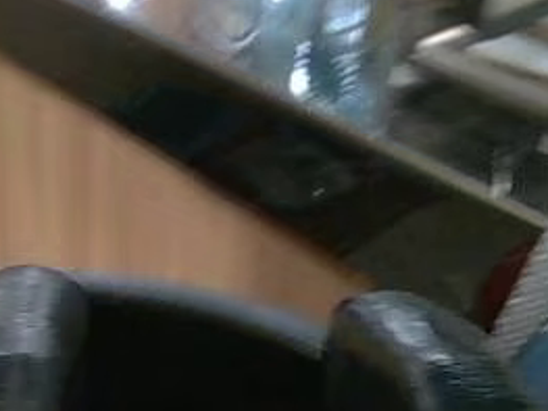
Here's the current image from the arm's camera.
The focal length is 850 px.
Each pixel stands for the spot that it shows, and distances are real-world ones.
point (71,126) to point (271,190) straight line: 249 millimeters
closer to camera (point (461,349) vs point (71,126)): point (461,349)
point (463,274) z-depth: 494 millimeters
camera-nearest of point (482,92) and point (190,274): point (482,92)
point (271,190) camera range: 583 millimeters
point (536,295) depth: 430 millimeters
